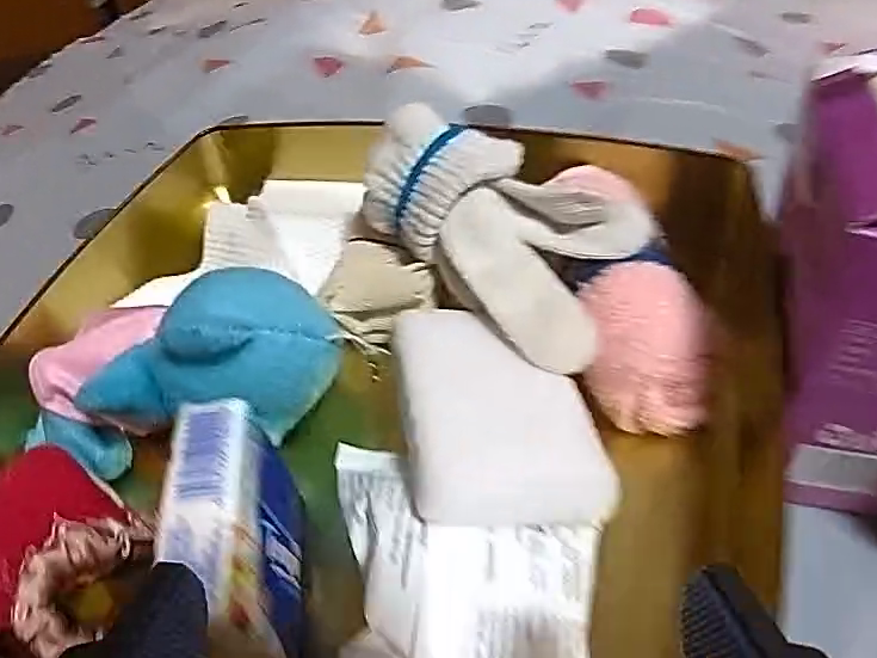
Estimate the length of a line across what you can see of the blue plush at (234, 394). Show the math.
Actual size ≈ 5.6 cm
Opposite edges: (162, 318), (279, 442)
Size in the image = √((279 - 162)² + (442 - 318)²) = 170 px
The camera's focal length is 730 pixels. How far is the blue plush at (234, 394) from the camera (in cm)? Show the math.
Distance from the camera = focal length · actual size / size in the image = 730 · 5.6 / 170 = 24.0 cm
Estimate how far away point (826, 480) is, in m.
0.221
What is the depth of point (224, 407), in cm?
21.1
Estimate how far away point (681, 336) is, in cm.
24.1
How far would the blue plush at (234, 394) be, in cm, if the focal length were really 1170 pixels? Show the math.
Distance from the camera = focal length · actual size / size in the image = 1170 · 5.6 / 170 = 38.5 cm
